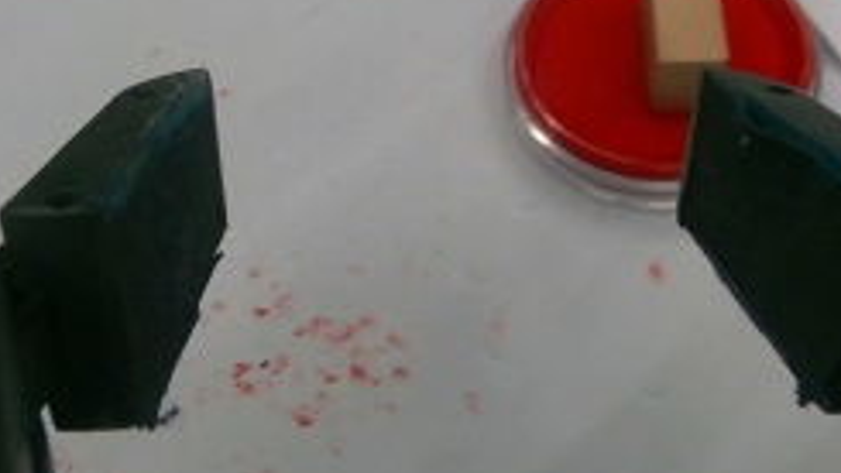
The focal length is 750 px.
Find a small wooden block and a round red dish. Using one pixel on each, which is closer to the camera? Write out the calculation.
Small wooden block: at (684, 39), depth ≈ 16.8 cm
Round red dish: at (578, 77), depth ≈ 19.6 cm
Compare the depths: 16.8 < 19.6
Closer to the camera: small wooden block
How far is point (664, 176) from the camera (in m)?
0.179
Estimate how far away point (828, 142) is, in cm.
8.4
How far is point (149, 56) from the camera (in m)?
0.242
